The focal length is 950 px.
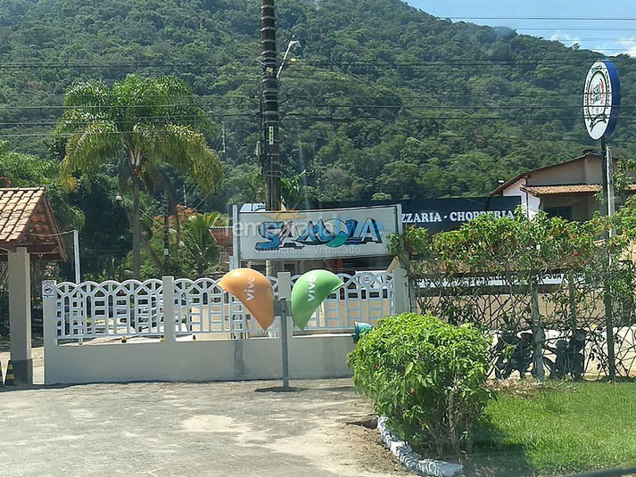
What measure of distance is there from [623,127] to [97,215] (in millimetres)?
27199

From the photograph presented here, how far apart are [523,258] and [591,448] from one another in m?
6.11

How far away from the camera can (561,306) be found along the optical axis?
14964mm

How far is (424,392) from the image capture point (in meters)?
8.92

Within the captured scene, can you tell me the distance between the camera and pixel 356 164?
46.2m

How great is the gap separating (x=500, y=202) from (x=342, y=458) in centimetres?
2765

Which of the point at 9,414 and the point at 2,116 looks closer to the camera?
the point at 9,414

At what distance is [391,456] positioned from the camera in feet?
31.6

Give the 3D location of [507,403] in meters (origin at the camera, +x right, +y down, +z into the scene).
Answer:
(2.38, 2.08, 11.91)

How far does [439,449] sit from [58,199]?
1402 inches

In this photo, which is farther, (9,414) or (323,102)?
(323,102)

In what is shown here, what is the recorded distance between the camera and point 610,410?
11142mm

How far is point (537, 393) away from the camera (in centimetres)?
1276

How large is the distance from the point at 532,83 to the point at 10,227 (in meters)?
31.1

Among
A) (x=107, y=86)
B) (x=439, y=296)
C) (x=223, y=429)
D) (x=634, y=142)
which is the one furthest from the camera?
(x=634, y=142)

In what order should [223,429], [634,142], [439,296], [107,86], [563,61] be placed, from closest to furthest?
[223,429] → [439,296] → [107,86] → [563,61] → [634,142]

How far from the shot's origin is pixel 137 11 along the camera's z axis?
187 feet

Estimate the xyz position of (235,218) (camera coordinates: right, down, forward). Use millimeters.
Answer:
(-1734, -413, 20038)

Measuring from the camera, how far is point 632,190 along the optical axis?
4154cm

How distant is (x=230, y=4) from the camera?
5582cm

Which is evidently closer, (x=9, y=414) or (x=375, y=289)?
(x=9, y=414)

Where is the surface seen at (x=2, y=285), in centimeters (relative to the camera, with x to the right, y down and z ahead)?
(-1277, 191, 3818)

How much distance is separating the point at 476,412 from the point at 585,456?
1144mm
